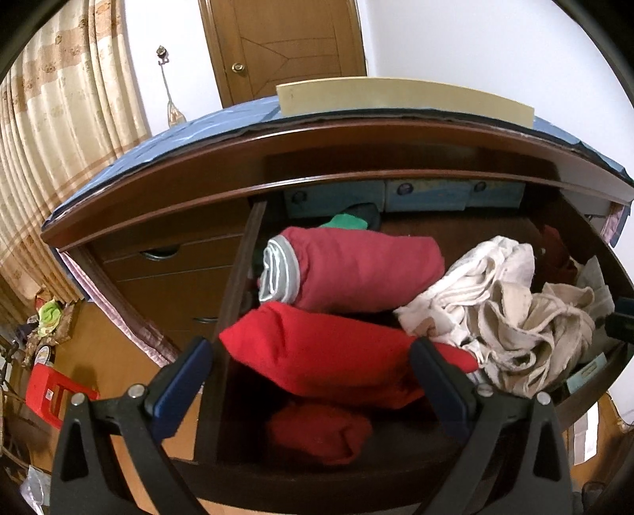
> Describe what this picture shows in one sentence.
A two-fingered gripper is held in front of an open dark wooden drawer containing rolled and bunched fabric items, in a room with a curtain and a wooden door.
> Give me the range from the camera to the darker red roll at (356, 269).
6 inches
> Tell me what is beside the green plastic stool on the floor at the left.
The plastic stool on the floor at the left is red, not green.
